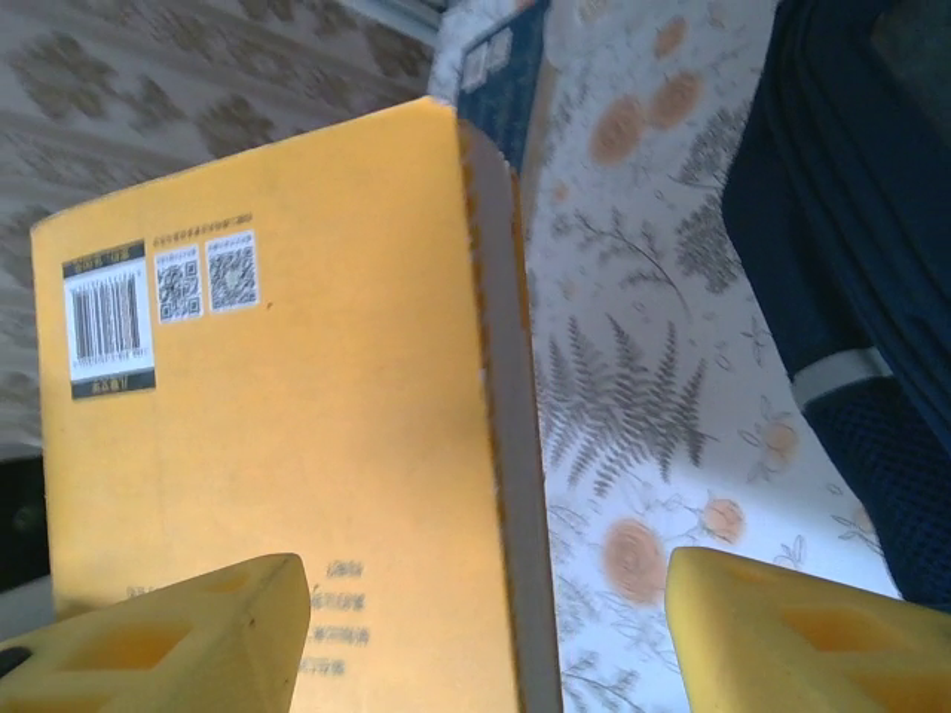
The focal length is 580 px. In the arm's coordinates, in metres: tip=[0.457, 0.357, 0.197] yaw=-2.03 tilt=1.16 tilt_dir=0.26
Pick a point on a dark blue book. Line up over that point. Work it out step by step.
Dark blue book: pixel (498, 67)
Going straight down, the gripper lands at: (937, 554)
Error right in the picture ~ -0.195 m
Error up in the picture ~ 0.350 m
Picture right, in the arm's axes = (cos(yaw), sin(yaw)) = (cos(-2.03), sin(-2.03)) = (-0.443, -0.896)
Picture up, in the arm's axes = (-sin(yaw), cos(yaw)) = (0.896, -0.443)
Move = error right * picture right + error up * picture up = -0.195 * (-0.443, -0.896) + 0.350 * (0.896, -0.443) = (0.400, 0.020) m
Goal = tip + move = (0.457, 0.357) + (0.400, 0.020) = (0.857, 0.377) m
Distance to move = sqrt(0.400**2 + 0.020**2) = 0.400 m
Already lined up (within 0.02 m)? 0.400 >= 0.02, so no
